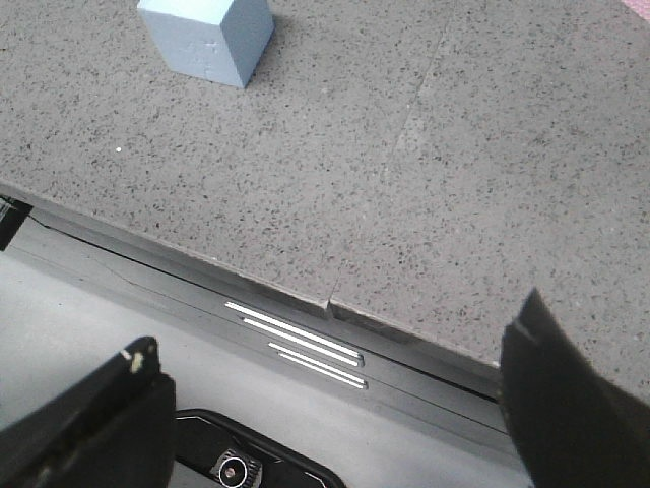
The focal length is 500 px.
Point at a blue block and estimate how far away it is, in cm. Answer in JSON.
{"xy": [205, 35], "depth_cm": 31.5}
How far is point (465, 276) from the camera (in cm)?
28.8
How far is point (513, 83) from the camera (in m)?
0.336
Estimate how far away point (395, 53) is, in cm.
35.6
